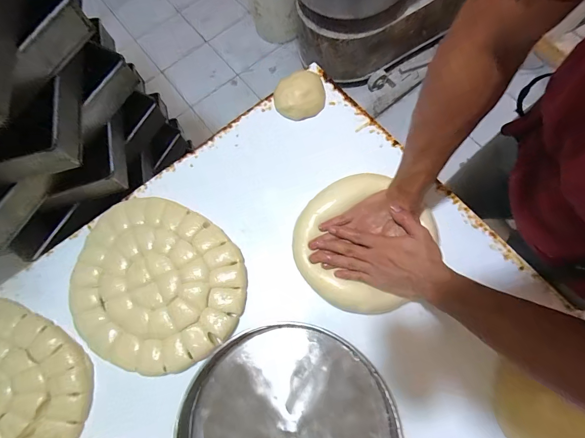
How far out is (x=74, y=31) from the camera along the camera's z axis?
0.514 meters

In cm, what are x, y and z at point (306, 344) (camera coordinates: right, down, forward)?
(2.3, 20.9, 54.2)

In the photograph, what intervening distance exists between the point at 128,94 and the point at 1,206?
29.2cm

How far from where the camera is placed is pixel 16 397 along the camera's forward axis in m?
0.526

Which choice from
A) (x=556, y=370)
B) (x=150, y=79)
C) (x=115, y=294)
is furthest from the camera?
(x=150, y=79)

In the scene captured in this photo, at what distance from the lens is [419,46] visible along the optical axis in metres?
1.580

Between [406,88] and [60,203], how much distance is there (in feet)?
5.049

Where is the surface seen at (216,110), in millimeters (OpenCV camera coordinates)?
(-402, -571, 1726)

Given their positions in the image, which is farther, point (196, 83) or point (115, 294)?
point (196, 83)

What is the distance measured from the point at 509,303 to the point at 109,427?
60.1 centimetres

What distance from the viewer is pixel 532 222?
0.474m

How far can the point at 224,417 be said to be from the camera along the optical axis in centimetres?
51.4

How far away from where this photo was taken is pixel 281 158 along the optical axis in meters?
0.680

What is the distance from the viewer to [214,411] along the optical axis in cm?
51.8

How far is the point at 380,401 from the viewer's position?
0.508 metres

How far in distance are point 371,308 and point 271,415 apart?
0.231 metres

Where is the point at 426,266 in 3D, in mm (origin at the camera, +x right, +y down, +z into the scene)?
(194, 69, 473)

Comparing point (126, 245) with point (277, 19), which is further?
point (277, 19)

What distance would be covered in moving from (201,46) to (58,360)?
1.706 metres

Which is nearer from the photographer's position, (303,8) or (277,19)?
(303,8)

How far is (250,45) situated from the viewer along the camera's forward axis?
174.3 centimetres

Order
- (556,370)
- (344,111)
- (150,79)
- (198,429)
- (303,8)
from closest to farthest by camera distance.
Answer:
(556,370) < (198,429) < (344,111) < (303,8) < (150,79)

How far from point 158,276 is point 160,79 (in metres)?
1.452
